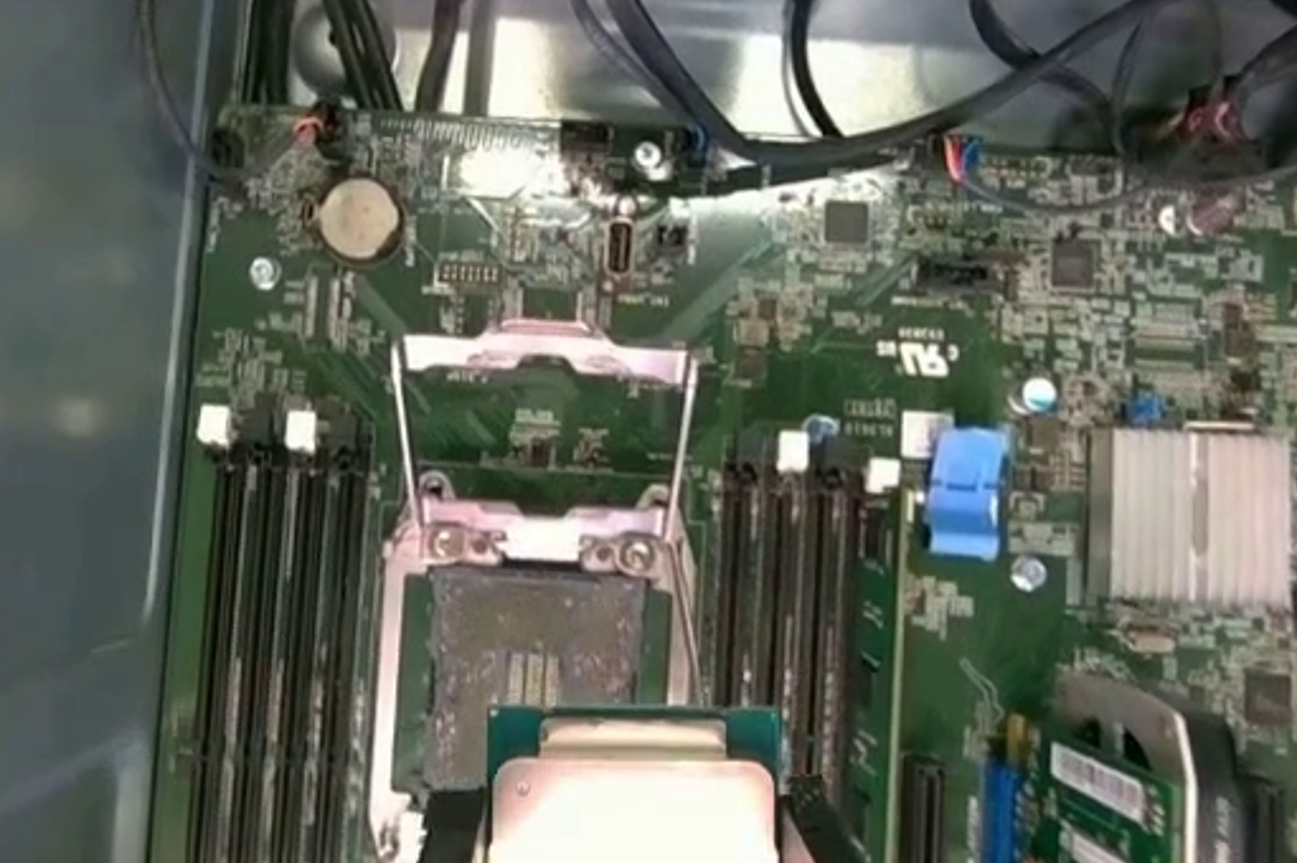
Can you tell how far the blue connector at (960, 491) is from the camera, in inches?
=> 9.7 in
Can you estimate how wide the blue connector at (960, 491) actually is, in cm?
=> 1.8 cm
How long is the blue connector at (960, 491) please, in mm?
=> 31 mm
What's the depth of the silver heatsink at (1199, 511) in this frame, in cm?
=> 23.9 cm
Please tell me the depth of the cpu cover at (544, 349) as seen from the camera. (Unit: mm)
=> 250 mm
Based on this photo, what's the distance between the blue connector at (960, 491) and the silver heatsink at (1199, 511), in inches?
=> 2.2 in
